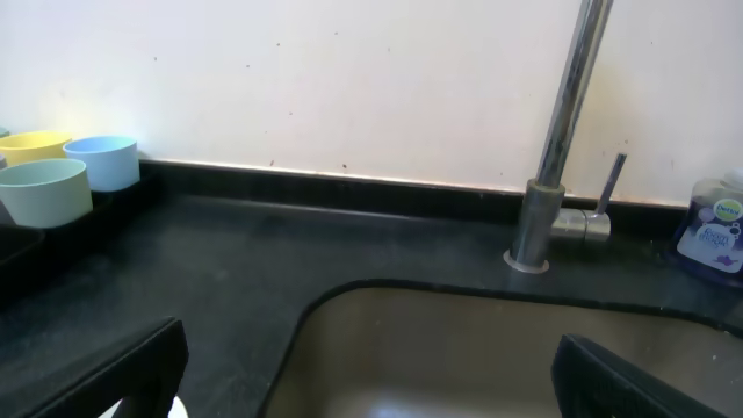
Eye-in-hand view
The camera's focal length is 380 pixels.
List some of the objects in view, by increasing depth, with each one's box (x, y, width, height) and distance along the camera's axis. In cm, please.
- black tray: [0, 167, 161, 141]; 33.6 cm
- light green cup: [0, 159, 93, 69]; 36.1 cm
- sink basin: [262, 288, 481, 130]; 37.6 cm
- metal faucet: [504, 0, 123, 273]; 37.8 cm
- white round object: [723, 167, 20, 23]; 39.3 cm
- purple soap bottle: [671, 168, 72, 120]; 40.2 cm
- yellow cup: [0, 131, 71, 35]; 43.2 cm
- light blue cup: [63, 136, 76, 56]; 45.0 cm

